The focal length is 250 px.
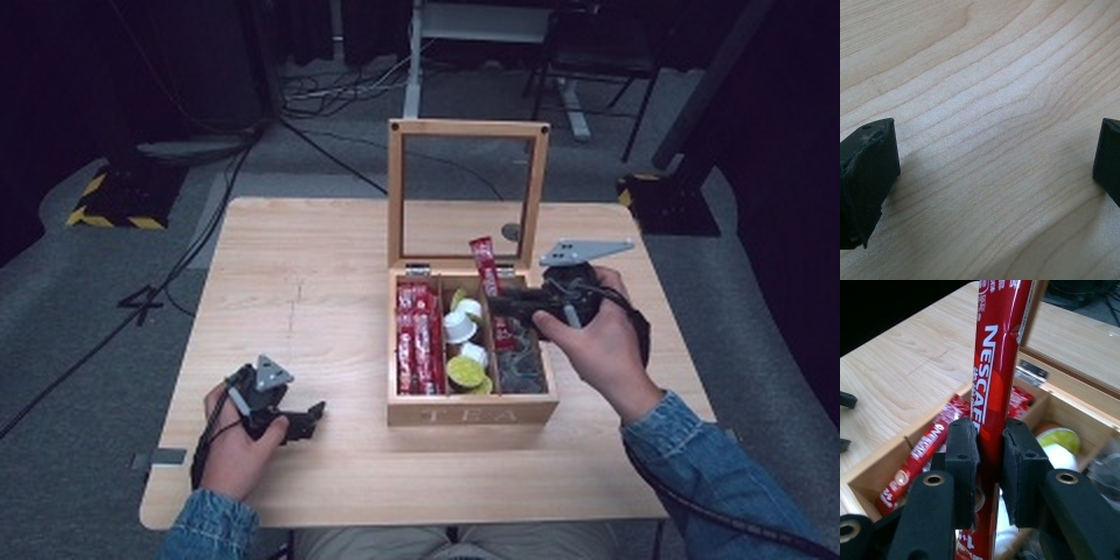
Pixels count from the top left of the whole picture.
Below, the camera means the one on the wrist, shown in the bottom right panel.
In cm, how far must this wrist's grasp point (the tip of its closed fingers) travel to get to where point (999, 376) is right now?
3.5

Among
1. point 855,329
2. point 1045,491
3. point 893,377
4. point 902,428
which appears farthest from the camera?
point 855,329

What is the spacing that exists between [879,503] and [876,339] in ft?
1.19

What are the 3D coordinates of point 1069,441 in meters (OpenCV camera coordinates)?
(0.087, 0.021, 0.254)

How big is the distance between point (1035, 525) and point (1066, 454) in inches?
6.73

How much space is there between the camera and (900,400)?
385 millimetres

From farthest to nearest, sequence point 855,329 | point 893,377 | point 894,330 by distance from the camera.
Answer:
point 855,329
point 894,330
point 893,377

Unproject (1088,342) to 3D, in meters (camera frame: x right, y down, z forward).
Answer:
(0.174, -0.126, 0.420)

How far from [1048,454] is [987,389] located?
170 mm

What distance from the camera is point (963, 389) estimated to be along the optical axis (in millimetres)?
282

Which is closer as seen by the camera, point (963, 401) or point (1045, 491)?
point (1045, 491)

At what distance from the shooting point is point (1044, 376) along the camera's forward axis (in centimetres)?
27.7

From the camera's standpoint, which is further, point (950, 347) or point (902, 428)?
point (950, 347)

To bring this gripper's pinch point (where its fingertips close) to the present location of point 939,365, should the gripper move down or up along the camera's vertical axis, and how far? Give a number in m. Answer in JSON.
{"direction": "up", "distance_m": 0.098}

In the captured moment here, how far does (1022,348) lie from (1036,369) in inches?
1.18

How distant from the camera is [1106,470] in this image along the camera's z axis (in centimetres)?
20.8

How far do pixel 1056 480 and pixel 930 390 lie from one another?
34.3 cm

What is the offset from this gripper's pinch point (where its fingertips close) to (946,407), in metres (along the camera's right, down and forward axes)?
(-0.037, -0.019, 0.149)

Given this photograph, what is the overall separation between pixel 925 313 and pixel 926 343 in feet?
0.36

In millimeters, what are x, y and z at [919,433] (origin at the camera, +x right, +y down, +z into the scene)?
(-62, 14, 258)

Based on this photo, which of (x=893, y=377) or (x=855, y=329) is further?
(x=855, y=329)

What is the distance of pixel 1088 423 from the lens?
24.9 centimetres

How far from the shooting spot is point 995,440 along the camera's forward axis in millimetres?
91

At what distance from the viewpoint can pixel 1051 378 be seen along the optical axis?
272mm

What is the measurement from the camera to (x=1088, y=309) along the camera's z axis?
1588mm

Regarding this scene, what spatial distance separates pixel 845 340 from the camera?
1.15m

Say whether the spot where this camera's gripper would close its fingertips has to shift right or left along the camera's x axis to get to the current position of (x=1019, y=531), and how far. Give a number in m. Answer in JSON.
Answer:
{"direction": "right", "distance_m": 0.027}
